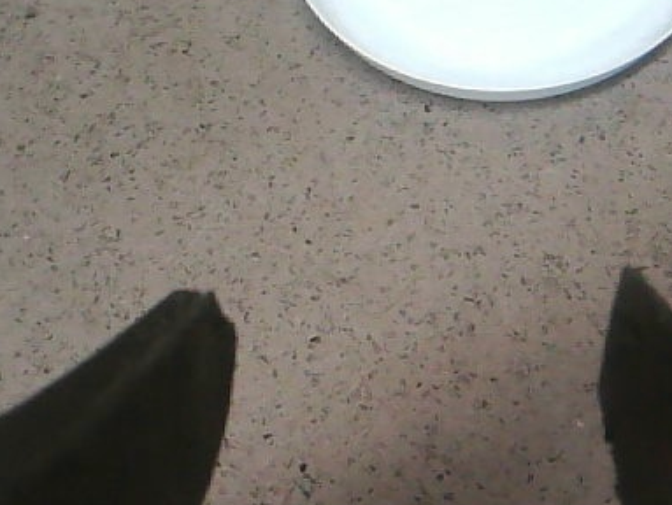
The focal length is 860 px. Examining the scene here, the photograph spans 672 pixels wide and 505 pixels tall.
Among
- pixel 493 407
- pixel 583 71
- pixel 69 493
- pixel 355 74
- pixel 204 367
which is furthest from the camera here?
pixel 355 74

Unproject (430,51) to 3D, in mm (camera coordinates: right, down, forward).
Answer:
(38, -82, 343)

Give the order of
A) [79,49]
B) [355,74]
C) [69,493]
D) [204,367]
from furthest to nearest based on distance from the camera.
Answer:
1. [79,49]
2. [355,74]
3. [204,367]
4. [69,493]

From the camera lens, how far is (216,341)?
11.6 centimetres

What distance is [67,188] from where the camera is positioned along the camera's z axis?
344 millimetres

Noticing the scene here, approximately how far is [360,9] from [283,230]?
103 mm

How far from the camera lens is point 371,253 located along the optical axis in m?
0.314

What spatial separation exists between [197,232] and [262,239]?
2.5 centimetres

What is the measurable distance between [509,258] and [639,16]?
0.119 meters

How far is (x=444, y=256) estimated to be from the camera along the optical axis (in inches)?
12.17

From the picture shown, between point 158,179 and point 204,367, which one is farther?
point 158,179

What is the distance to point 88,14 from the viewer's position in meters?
0.382

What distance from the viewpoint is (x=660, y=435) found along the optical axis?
0.100 metres

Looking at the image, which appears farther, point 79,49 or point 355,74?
point 79,49

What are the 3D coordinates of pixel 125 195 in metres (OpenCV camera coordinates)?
(-0.080, -0.022, 0.339)

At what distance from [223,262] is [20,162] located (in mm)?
97

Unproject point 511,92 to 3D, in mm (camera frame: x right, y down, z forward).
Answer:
(66, -60, 317)

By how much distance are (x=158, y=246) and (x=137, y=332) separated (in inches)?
8.96

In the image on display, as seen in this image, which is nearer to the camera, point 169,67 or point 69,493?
point 69,493

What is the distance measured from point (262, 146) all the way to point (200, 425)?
0.237 m

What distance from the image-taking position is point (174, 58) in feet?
1.197

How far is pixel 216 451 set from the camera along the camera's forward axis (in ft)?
0.385

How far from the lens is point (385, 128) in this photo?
13.21 inches
